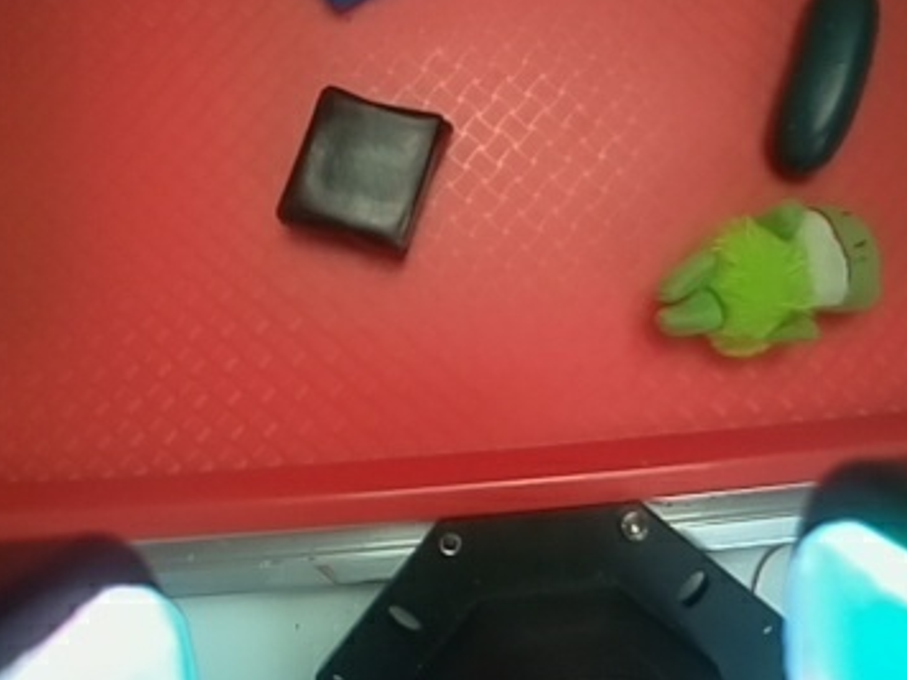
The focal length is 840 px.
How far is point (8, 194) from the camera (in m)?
0.285
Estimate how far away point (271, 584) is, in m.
0.281
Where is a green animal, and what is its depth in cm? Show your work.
Pixel: (770, 281)
Opposite edges: (658, 322), (876, 242)
Size in the image = √((876 - 658)² + (322 - 242)²) = 232 px
Physical size ≈ 7.3 cm
Depth = focal length × physical size / size in the image = 840 × 7.3 / 232 = 26.4 cm
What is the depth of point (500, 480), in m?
0.266
